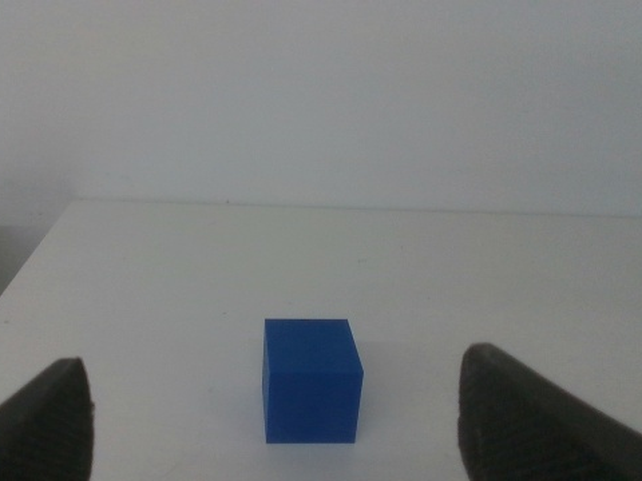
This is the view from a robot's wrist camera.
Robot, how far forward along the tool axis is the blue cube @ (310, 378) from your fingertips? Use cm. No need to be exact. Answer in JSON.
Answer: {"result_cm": 17}
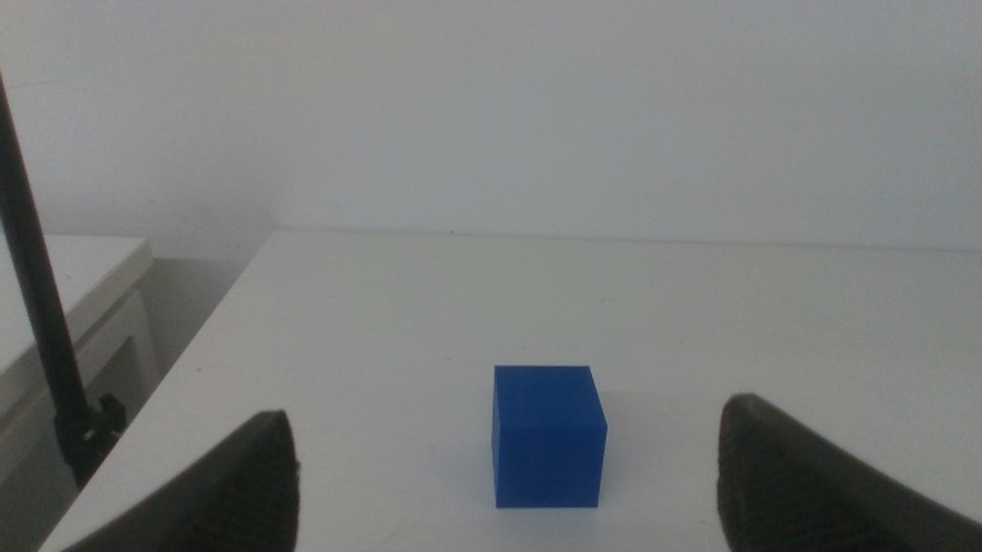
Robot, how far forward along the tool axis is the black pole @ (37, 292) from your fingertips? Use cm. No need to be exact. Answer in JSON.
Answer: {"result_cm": 31}
